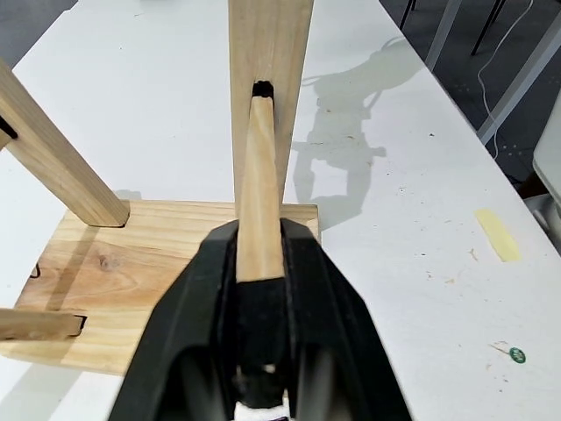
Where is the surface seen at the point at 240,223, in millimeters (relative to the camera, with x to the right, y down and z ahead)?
(-11, 1, 82)

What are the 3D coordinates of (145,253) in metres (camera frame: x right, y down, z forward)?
(-0.103, 0.026, 0.207)

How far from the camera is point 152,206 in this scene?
9.05 inches

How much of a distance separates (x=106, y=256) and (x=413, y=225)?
25.9 centimetres

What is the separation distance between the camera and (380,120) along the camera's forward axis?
0.32 metres

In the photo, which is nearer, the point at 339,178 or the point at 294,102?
the point at 294,102

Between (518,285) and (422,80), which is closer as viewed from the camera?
(518,285)

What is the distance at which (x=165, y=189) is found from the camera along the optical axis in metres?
0.29

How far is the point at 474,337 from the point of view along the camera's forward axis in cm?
18.6

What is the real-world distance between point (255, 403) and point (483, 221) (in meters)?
0.26

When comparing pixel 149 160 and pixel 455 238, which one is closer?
pixel 455 238

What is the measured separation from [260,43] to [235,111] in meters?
0.03

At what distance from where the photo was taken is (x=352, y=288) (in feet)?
0.21

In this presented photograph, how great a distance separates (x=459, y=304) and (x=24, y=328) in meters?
0.29

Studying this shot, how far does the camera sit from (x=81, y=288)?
197mm

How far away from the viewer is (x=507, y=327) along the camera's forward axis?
0.616ft

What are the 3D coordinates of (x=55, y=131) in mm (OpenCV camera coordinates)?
(-148, -60, 178)

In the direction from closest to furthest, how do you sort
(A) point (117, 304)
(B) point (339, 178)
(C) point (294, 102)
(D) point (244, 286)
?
1. (D) point (244, 286)
2. (C) point (294, 102)
3. (A) point (117, 304)
4. (B) point (339, 178)

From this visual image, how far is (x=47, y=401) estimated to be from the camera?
18.6 cm

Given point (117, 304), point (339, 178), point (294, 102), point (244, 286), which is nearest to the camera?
point (244, 286)

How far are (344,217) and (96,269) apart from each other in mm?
211

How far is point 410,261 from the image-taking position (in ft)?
0.72
